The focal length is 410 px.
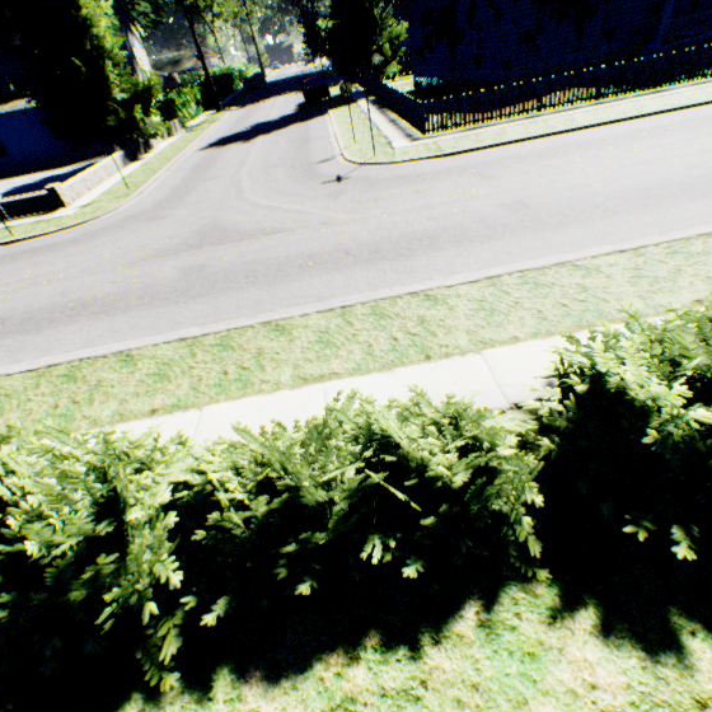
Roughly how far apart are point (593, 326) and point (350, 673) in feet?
16.9

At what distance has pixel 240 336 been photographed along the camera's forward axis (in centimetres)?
714

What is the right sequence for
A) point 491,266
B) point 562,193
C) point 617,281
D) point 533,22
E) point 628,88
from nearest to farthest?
1. point 617,281
2. point 491,266
3. point 562,193
4. point 628,88
5. point 533,22

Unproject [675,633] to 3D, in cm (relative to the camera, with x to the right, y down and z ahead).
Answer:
(240, 208, 300)

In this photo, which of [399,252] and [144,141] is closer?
[399,252]

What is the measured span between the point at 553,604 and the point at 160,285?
9.63m

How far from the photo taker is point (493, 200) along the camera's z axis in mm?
10303

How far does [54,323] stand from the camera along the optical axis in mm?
9078

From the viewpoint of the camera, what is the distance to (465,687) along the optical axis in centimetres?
301

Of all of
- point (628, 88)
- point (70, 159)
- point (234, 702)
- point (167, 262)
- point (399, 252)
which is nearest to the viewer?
point (234, 702)

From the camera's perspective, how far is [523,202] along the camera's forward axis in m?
9.86

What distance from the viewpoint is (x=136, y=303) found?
9.16m

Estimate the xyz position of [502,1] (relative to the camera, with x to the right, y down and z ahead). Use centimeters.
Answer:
(769, -1852, 2075)

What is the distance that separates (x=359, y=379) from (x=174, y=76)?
299 ft

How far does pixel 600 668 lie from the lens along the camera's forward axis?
294 centimetres

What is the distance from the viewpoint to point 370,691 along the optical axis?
310 centimetres

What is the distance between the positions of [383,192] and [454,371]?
853 cm

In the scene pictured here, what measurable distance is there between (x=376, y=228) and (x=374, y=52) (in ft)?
100

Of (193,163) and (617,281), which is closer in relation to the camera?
(617,281)

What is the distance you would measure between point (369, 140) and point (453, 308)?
1446cm

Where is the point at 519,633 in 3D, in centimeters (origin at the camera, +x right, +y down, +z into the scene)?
(129, 218, 319)

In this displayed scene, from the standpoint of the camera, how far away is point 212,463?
12.8 ft

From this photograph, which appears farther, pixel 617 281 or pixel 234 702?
pixel 617 281
